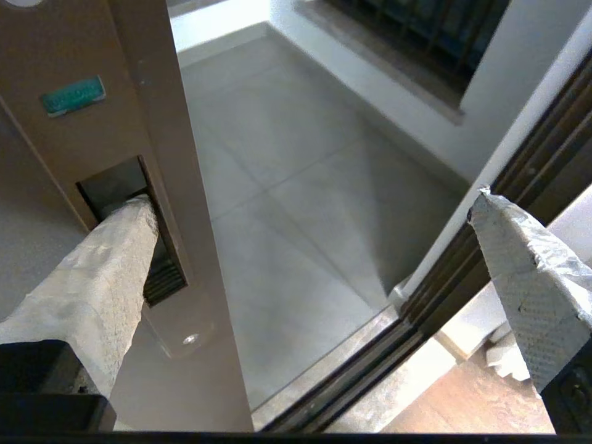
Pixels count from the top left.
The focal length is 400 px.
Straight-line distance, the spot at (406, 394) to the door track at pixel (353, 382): 0.5 ft.
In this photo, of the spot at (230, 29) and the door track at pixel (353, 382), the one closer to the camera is the door track at pixel (353, 382).
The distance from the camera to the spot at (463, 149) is 4.8 ft.
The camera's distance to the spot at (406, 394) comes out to 3.7 ft.
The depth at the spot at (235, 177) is 4.9 ft.
